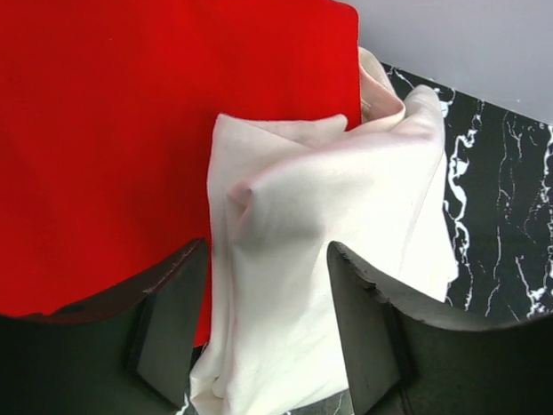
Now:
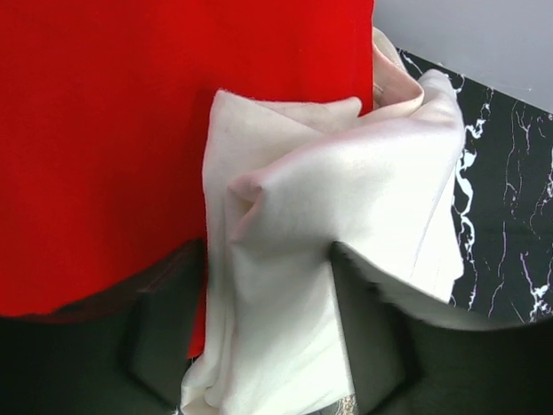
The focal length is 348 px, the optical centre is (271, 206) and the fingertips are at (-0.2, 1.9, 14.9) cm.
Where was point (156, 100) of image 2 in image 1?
[167, 123]
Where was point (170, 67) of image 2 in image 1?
[179, 95]
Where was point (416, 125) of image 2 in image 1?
[393, 138]
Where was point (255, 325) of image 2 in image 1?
[253, 316]
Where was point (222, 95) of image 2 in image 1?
[222, 118]
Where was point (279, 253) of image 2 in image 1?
[272, 252]
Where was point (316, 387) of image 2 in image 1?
[315, 377]
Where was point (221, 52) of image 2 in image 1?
[222, 80]
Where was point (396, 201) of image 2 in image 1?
[378, 206]
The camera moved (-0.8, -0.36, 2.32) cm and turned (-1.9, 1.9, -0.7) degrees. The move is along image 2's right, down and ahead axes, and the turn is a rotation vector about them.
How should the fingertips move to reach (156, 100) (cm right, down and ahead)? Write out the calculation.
Same point in image 1: (167, 123)
Lens distortion: small
With the camera's turn undone = (167, 123) rotated by (1.9, -1.9, 0.7) degrees = (154, 108)
Parallax in y = 108 − 100 = 8 px, too small to triangulate
Depth ≈ 13.4 cm
Right of the camera = (x − centre x) × depth ÷ focal length = (156 − 271) × 13.4 ÷ 348 = -4.4 cm
Down from the camera = (y − centre y) × depth ÷ focal length = (100 − 206) × 13.4 ÷ 348 = -4.1 cm
From the fingertips = (right, down, depth) − fingertips = (-4.4, -4.1, 13.4) − (-0.2, 1.9, 14.9) = (-4.2, -6.0, -1.5) cm
Would the fingertips close on that exact spot? no
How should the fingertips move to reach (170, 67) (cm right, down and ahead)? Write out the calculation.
Same point in image 1: (179, 95)
Lens distortion: small
With the camera's turn undone = (179, 95) rotated by (1.9, -1.9, 0.7) degrees = (167, 80)
Parallax in y = 80 − 67 = 13 px
Pixels from centre = 80 − 206 = -126 px
Depth = (focal length × move down − pixels from centre × move ahead) ÷ parallax = (348 × (-0.36) − (-126) × 2.32) ÷ 13 = (-125.28 − (-292.32)) ÷ 13 = 167.04 ÷ 13 = 12.8 cm
Right of the camera = (x − centre x) × depth ÷ focal length = (170 − 271) × 12.8 ÷ 348 = -3.7 cm
Down from the camera = (y − centre y) × depth ÷ focal length = (67 − 206) × 12.8 ÷ 348 = -5.1 cm
From the fingertips = (right, down, depth) − fingertips = (-3.7, -5.1, 12.8) − (-0.2, 1.9, 14.9) = (-3.5, -7.0, -2.1) cm
Would the fingertips close on that exact spot? no
